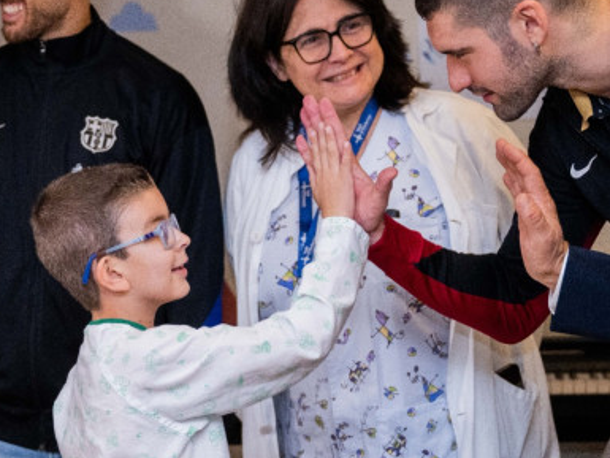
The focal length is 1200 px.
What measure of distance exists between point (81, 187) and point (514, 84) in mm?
805

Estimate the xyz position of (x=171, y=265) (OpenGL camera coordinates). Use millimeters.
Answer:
(-229, -63, -2062)

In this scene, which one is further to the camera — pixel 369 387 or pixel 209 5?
pixel 209 5

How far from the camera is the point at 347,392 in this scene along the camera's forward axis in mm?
2372

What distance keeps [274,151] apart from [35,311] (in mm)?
607

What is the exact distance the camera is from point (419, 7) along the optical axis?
2284mm

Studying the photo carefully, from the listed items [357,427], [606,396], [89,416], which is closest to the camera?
[89,416]

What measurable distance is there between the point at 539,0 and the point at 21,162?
1134 mm

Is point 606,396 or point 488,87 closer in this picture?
point 488,87

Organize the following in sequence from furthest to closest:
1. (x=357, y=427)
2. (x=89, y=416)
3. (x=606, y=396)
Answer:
1. (x=606, y=396)
2. (x=357, y=427)
3. (x=89, y=416)

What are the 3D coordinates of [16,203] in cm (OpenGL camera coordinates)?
(-61, 5, -255)

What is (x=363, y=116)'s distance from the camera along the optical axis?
251 cm

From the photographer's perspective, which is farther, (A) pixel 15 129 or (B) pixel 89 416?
(A) pixel 15 129

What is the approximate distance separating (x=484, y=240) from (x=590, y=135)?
1.18 feet

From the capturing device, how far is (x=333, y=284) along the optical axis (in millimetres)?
1962

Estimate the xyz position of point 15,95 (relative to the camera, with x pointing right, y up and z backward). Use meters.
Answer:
(-0.63, 0.29, -2.62)

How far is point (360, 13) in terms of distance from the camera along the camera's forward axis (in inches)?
98.7

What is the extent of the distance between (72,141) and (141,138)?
15 cm

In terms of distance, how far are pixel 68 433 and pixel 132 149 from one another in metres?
0.69

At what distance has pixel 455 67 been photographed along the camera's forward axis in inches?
89.0

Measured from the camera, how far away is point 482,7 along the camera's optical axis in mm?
2191

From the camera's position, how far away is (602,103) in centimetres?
214

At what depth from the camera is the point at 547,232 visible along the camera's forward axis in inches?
76.3
